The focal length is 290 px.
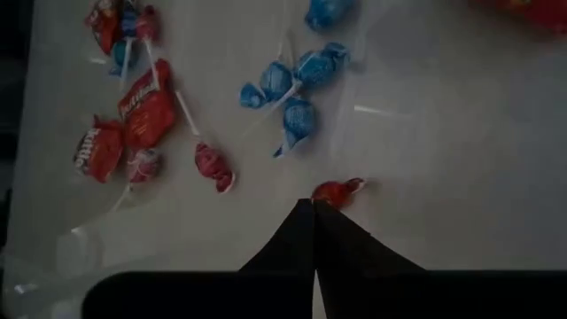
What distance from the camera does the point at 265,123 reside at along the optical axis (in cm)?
21.0

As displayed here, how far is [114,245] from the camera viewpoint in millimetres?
303

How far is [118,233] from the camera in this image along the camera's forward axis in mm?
300

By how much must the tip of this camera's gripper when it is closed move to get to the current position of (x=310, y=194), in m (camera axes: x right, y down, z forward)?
(0.006, 0.003, 0.081)

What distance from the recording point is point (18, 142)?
17.38 inches

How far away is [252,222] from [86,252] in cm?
24.6

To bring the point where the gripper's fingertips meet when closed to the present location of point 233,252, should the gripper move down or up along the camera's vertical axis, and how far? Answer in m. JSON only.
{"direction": "down", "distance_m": 0.052}

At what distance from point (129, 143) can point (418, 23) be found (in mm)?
261

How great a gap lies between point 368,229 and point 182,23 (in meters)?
0.23

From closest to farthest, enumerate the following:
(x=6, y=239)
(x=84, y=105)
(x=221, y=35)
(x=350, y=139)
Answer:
(x=350, y=139) → (x=221, y=35) → (x=84, y=105) → (x=6, y=239)

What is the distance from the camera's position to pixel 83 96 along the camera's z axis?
34.3cm

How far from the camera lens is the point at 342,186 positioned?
0.552 feet

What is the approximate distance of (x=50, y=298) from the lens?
1.229ft

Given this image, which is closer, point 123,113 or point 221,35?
point 221,35

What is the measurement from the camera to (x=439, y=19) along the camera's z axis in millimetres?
155

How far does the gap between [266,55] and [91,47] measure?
10.00 inches

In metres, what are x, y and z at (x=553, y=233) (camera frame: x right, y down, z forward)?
(0.122, 0.033, 0.130)

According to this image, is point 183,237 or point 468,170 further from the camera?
point 183,237

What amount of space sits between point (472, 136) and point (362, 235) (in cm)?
10.9

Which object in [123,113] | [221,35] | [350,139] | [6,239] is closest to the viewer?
[350,139]

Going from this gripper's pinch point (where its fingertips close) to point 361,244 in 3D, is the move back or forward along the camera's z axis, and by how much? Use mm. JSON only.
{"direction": "back", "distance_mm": 40}

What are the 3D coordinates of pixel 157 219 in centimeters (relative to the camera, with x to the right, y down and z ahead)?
(-12.1, 5.5, 26.9)

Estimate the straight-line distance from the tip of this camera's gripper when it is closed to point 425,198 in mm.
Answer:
81

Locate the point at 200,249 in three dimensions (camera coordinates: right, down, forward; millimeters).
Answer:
(-71, 74, 240)

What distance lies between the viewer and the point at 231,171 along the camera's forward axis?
0.22 m

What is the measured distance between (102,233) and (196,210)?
0.495ft
